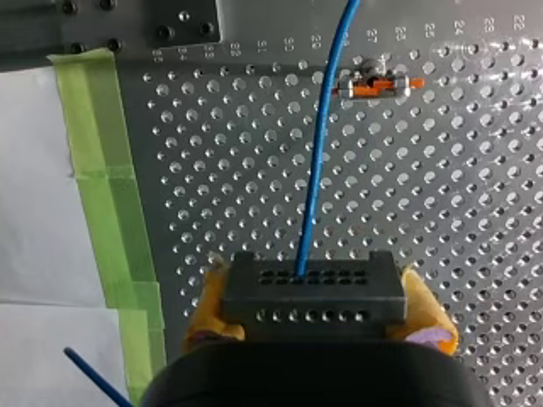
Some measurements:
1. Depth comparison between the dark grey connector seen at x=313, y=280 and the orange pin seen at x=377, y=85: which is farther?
the orange pin
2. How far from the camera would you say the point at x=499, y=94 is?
35.9 centimetres
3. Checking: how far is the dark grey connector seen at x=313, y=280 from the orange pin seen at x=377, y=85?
12.9 centimetres
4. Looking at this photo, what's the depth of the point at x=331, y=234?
41.0 centimetres
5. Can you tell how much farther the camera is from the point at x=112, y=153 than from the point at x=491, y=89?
6.3 centimetres
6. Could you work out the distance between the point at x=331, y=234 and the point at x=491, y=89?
16.1 centimetres
